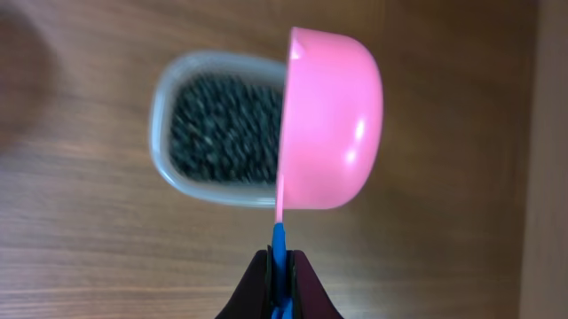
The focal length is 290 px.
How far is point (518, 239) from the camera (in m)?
0.461
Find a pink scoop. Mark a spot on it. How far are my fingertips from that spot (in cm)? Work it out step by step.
Where the fingertips would meet: pixel (280, 264), depth ≈ 9.5 cm
Pink scoop: pixel (332, 112), depth ≈ 8.8 cm
Ahead = object depth - fingertip depth = 8.8 - 9.5 = -0.7 cm
Right of the fingertips ≈ 1.6 cm
Down from the fingertips ≈ -4.9 cm
Straight-line distance = √(ahead² + right² + down²) = √((-0.7)² + 1.6² + (-4.9)²) = 5.2 cm
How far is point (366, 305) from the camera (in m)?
0.361
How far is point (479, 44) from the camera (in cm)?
43.6
